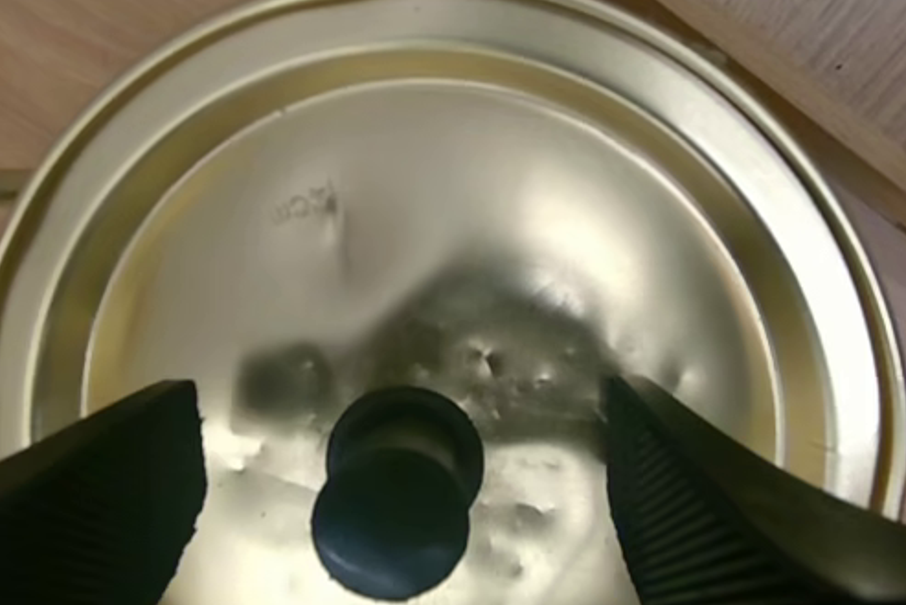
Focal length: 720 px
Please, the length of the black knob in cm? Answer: 3.2 centimetres
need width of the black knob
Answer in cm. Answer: 2.1 centimetres
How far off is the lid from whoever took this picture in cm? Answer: 12.7 centimetres
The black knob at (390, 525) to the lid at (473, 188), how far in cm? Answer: 5.7 centimetres
